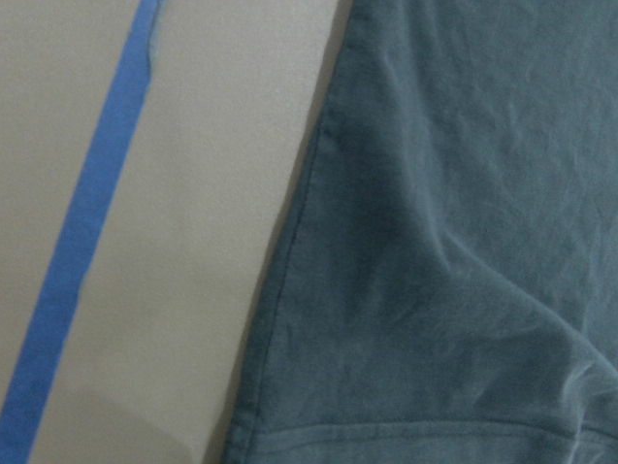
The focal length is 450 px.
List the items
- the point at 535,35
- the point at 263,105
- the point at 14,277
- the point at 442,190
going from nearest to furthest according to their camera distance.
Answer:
1. the point at 14,277
2. the point at 263,105
3. the point at 442,190
4. the point at 535,35

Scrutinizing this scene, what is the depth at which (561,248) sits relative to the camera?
211mm

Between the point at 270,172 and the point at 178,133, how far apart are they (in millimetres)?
32

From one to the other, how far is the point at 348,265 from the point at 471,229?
6.0 cm

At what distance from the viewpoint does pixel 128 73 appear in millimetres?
132

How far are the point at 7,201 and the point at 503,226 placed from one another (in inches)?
7.13

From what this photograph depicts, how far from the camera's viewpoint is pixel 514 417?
196mm

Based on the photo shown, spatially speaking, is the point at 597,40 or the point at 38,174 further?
the point at 597,40

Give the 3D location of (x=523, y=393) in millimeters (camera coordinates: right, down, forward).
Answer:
(92, 70, 194)

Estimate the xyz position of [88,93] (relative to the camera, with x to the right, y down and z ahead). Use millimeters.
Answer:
(-62, -39, 128)

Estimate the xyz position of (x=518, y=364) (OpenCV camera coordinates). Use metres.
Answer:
(0.089, 0.056, 0.191)

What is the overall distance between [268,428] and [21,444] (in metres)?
0.071

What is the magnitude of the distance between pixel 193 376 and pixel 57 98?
0.294 ft

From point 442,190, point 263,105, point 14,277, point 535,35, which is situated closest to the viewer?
point 14,277

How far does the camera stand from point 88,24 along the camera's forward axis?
0.420ft

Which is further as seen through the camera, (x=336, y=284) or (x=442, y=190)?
(x=442, y=190)

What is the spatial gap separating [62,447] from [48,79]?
10.2cm

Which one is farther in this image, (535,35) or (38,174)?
(535,35)

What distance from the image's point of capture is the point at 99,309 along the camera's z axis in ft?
0.422

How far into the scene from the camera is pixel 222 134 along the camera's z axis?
0.474 ft

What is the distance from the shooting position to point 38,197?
122 mm

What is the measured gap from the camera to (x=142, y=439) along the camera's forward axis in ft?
0.437

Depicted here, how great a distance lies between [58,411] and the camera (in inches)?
4.88
